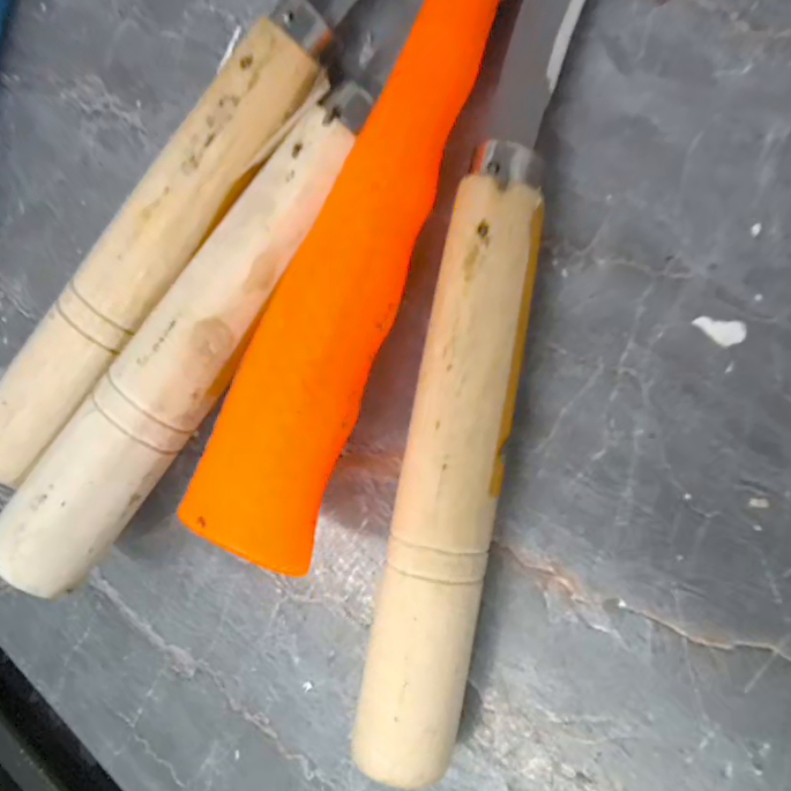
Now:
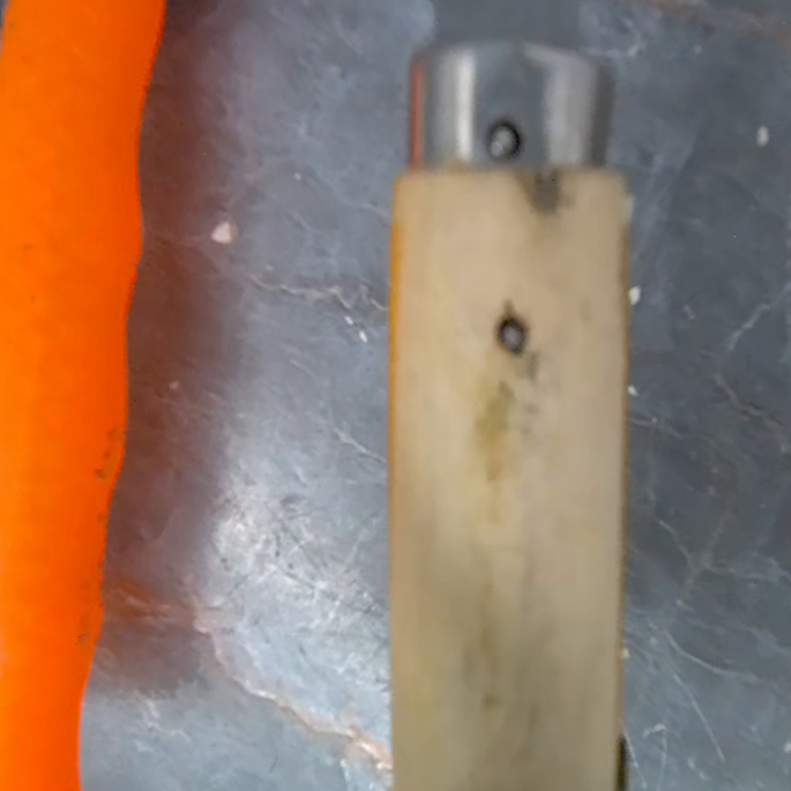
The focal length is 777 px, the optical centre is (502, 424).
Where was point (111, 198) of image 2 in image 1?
[420, 172]
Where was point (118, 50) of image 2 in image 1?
[430, 89]
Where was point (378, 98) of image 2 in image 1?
[578, 118]
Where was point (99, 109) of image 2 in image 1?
[418, 122]
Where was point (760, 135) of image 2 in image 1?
out of view
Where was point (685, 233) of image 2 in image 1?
out of view
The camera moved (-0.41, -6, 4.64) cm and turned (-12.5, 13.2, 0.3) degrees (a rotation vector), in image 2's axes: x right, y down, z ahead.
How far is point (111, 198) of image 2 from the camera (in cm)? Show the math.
In image 1: (420, 172)
Lens distortion: small, but non-square pixels can throw off triangulation
Depth by eye ≈ 10.4 cm
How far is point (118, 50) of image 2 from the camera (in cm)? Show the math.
In image 1: (430, 89)
Lens distortion: small, but non-square pixels can throw off triangulation
Depth by eye ≈ 10.1 cm
